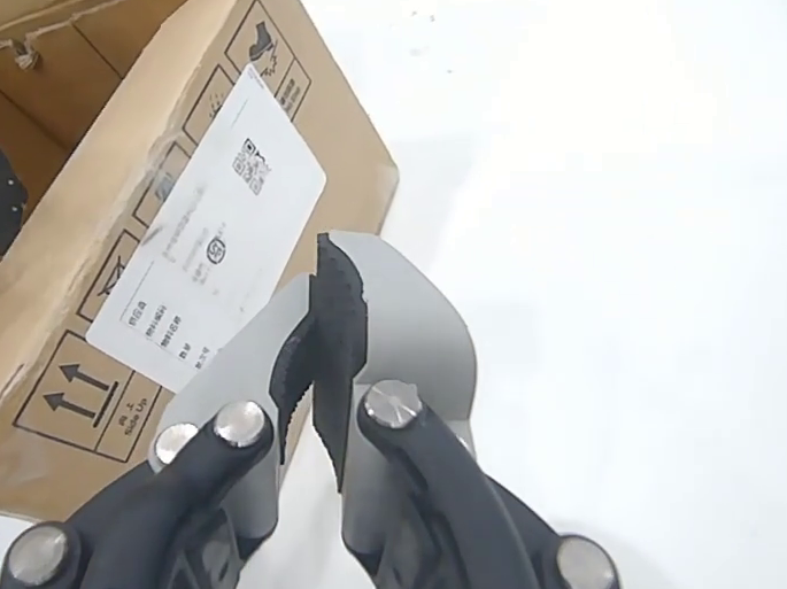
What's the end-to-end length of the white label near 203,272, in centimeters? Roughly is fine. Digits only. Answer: 12
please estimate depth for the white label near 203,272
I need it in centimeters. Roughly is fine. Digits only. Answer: 22
